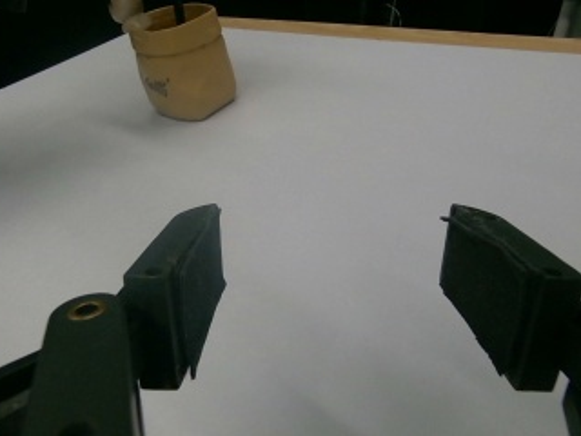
Operator: Taking the point at x=531, y=355 as the closer one, how much farther is the cup @ x=184, y=60, in meters? Number only.
Robot: 0.238
Operator: the point at x=275, y=153 vs the point at x=231, y=376, which is further away
Robot: point at x=275, y=153
Operator: Tell me how far into the scene the point at x=429, y=231 sits, measured from the camera. Measure in meters. Number only.
Robot: 0.203
Operator: For this image, is the camera closer to the point at x=382, y=213 or not, when compared with the point at x=409, y=380? Answer yes or no.
Robot: no
Operator: Please tell me the depth of the point at x=460, y=142 as seen from the camera. Measure in meters. Number only.
Robot: 0.257
Operator: How far is the point at x=460, y=142 away from the cup @ x=184, y=60, in meters? Number only.
Robot: 0.214
